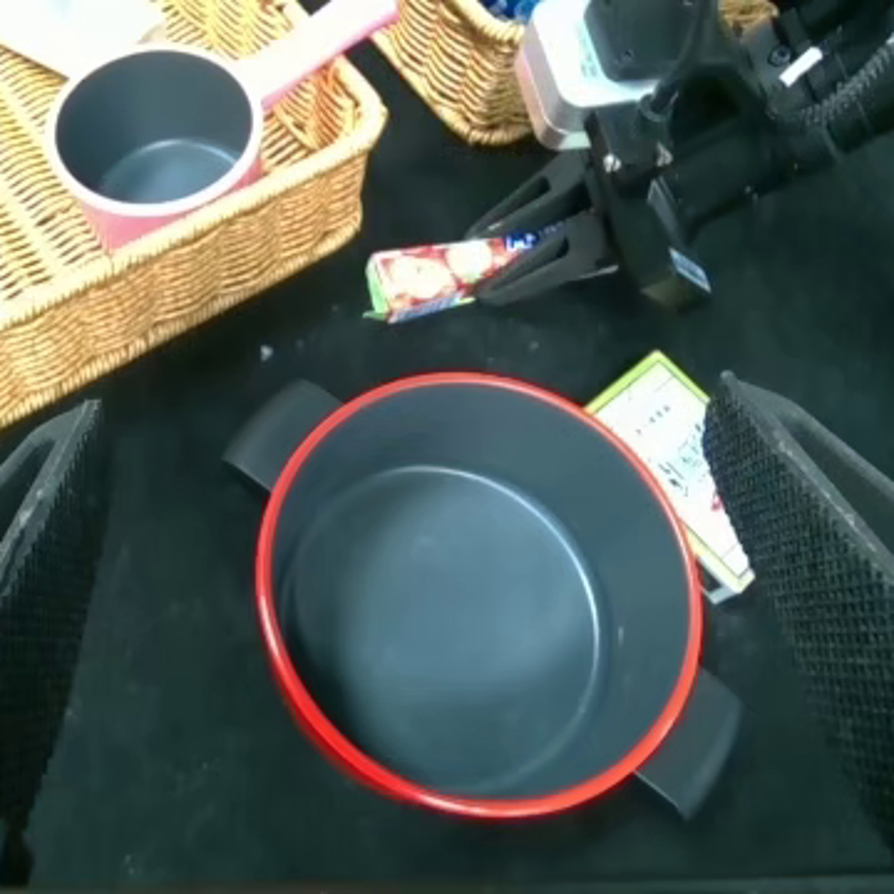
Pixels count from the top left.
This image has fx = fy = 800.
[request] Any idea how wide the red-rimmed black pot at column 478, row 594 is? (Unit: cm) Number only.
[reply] 14.3
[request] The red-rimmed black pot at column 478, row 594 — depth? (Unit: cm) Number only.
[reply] 32.1
